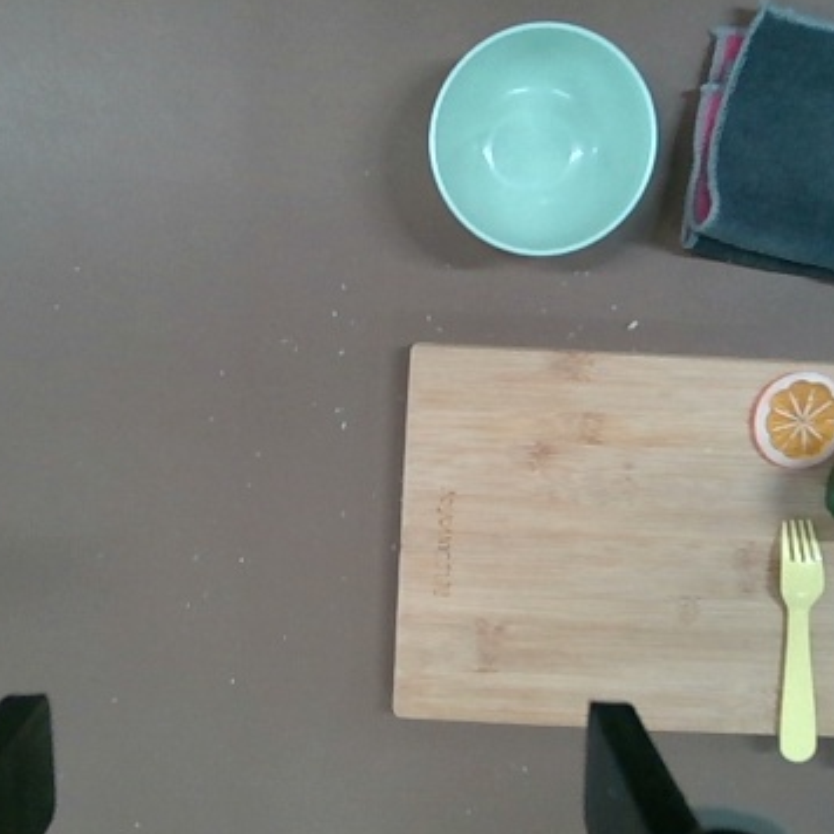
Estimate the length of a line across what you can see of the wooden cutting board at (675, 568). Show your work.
True size ≈ 23.6 cm
Edges: (668, 730), (686, 360)
Size in pixels = √((686 - 668)² + (730 - 360)²) = 370 px
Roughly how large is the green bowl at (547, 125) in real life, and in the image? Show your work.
True size ≈ 12.0 cm
Edges: (542, 22), (542, 254)
Size in pixels = 254 - 22 = 232 px
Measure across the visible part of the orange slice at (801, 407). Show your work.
True size ≈ 5.6 cm
Edges: (801, 373), (801, 467)
Size in pixels = 467 - 373 = 94 px
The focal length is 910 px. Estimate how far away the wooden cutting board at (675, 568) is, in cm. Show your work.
Depth = focal length · true size / size in pixels = 910 · 23.6 / 370 = 58.0 cm
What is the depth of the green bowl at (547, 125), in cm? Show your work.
Depth = focal length · true size / size in pixels = 910 · 12.0 / 232 = 47.1 cm
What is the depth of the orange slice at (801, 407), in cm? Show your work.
Depth = focal length · true size / size in pixels = 910 · 5.6 / 94 = 54.2 cm
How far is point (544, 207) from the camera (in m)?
0.512
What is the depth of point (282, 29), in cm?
51.9
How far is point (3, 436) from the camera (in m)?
0.562
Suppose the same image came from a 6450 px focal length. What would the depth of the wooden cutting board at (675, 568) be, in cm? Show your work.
Depth = focal length · true size / size in pixels = 6450 · 23.6 / 370 = 411.4 cm
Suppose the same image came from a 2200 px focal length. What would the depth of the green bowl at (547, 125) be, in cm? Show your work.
Depth = focal length · true size / size in pixels = 2200 · 12.0 / 232 = 113.8 cm
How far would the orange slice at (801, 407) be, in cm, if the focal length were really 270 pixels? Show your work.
Depth = focal length · true size / size in pixels = 270 · 5.6 / 94 = 16.1 cm
